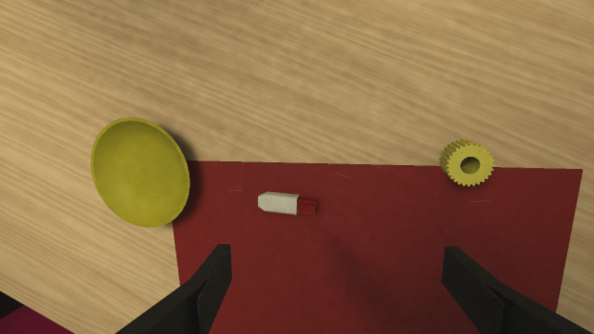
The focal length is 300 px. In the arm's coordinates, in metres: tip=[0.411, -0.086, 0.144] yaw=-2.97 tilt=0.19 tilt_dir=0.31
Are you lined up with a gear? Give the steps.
Gear: pixel (471, 168)
Where the gripper would land: (349, 188)
Gap right in the picture ≈ 0.081 m
Gap up in the picture ≈ 0.023 m
Picture right, in the arm's axes = (cos(yaw), sin(yaw)) = (cos(-2.97), sin(-2.97)) = (-0.985, -0.171)
Picture up, in the arm's axes = (-sin(yaw), cos(yaw)) = (0.171, -0.985)
Move = gap right × picture right + gap up × picture up = 0.081 × (-0.985, -0.171) + 0.023 × (0.171, -0.985) = (-0.076, -0.037) m
Goal = tip + move = (0.411, -0.086) + (-0.076, -0.037) = (0.335, -0.123) m
Length of the move = √((-0.076)² + (-0.037)²) = 0.085 m
Lined up (within 0.02 m)? 0.085 ≥ 0.02, so no
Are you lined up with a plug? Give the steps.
Plug: pixel (287, 203)
Where the gripper would land: (349, 188)
Gap right in the picture ≈ -0.049 m
Gap up in the picture ≈ -0.012 m
Picture right, in the arm's axes = (cos(yaw), sin(yaw)) = (cos(-2.97), sin(-2.97)) = (-0.985, -0.171)
Picture up, in the arm's axes = (-sin(yaw), cos(yaw)) = (0.171, -0.985)
Move = gap right × picture right + gap up × picture up = -0.049 × (-0.985, -0.171) + (-0.012) × (0.171, -0.985) = (0.046, 0.020) m
Goal = tip + move = (0.411, -0.086) + (0.046, 0.020) = (0.457, -0.066) m
Length of the move = √(0.046² + 0.020²) = 0.050 m
Lined up (within 0.02 m)? 0.050 ≥ 0.02, so no
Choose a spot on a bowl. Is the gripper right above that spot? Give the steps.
Bowl: pixel (140, 172)
Where the gripper would land: (349, 188)
Gap right in the picture ≈ -0.189 m
Gap up in the picture ≈ 0.005 m
Picture right, in the arm's axes = (cos(yaw), sin(yaw)) = (cos(-2.97), sin(-2.97)) = (-0.985, -0.171)
Picture up, in the arm's axes = (-sin(yaw), cos(yaw)) = (0.171, -0.985)
Move = gap right × picture right + gap up × picture up = -0.189 × (-0.985, -0.171) + 0.005 × (0.171, -0.985) = (0.187, 0.027) m
Goal = tip + move = (0.411, -0.086) + (0.187, 0.027) = (0.598, -0.059) m
Length of the move = √(0.187² + 0.027²) = 0.189 m
Lined up (within 0.02 m)? 0.189 ≥ 0.02, so no
